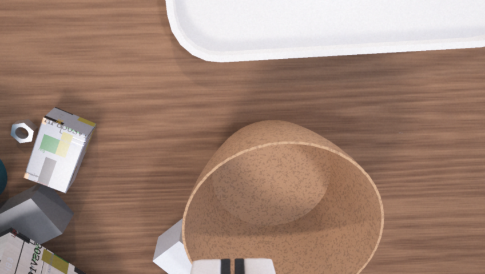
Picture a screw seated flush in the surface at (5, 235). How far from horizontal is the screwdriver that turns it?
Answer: 18 degrees.
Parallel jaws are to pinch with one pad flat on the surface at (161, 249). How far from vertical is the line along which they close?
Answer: 90 degrees.
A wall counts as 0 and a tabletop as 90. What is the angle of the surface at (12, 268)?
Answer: 0 degrees.
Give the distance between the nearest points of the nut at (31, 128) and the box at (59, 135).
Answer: 0.007 m.
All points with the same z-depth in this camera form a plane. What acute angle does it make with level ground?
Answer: 25 degrees.
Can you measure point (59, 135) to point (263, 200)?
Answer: 0.174 m.
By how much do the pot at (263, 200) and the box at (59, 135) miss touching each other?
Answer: 0.090 m.
